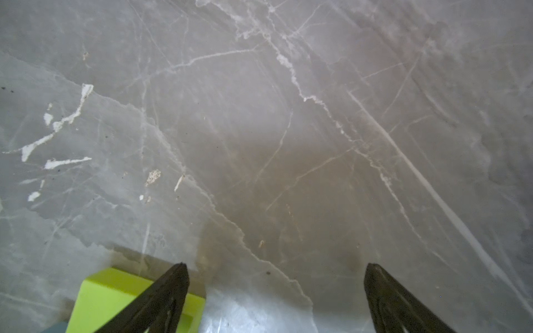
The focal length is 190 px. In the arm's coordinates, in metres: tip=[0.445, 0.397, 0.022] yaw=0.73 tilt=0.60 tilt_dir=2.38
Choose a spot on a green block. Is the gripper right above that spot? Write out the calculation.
Green block: at (110, 289)
Spot straight below the gripper: (274, 269)
Error right in the picture ≈ -0.083 m
Error up in the picture ≈ -0.007 m
Picture right, in the arm's axes = (cos(yaw), sin(yaw)) = (cos(0.73), sin(0.73)) = (0.745, 0.667)
Picture up, in the arm's axes = (-sin(yaw), cos(yaw)) = (-0.667, 0.745)
Move = error right * picture right + error up * picture up = -0.083 * (0.745, 0.667) + (-0.007) * (-0.667, 0.745) = (-0.057, -0.061) m
Target = tip + move = (0.445, 0.397) + (-0.057, -0.061) = (0.388, 0.336) m
Distance to move = sqrt((-0.057)^2 + (-0.061)^2) = 0.083 m
Lined up (within 0.02 m)? 0.083 >= 0.02, so no
